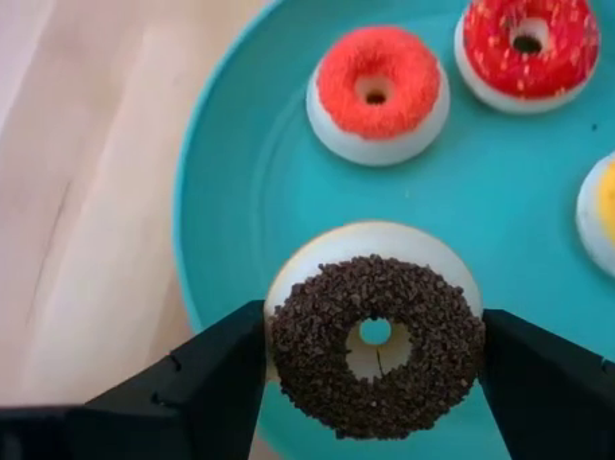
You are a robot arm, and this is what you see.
If I exchange the positions of the red donut at (530, 38) and the dark brown donut at (369, 288), which way does the dark brown donut at (369, 288) travel in this photo, right or left?
Answer:
right
To widen the gap between the dark brown donut at (369, 288) and the red donut at (530, 38) by moving only the red donut at (530, 38), should it be shoved right or left in the image?
Answer:
right
Towing the red donut at (530, 38) and the dark brown donut at (369, 288) away from the lens together, is the red donut at (530, 38) the trailing one?
Answer:
no
Which of the dark brown donut at (369, 288) or the red donut at (530, 38) would a ball rolled straight from the camera at constant speed take longer to hit, if aimed at each in turn?
Answer:
the red donut
Which of the dark brown donut at (369, 288) or the red donut at (530, 38) has the larger y coordinate if y increases downward in the image?
Answer:
the dark brown donut
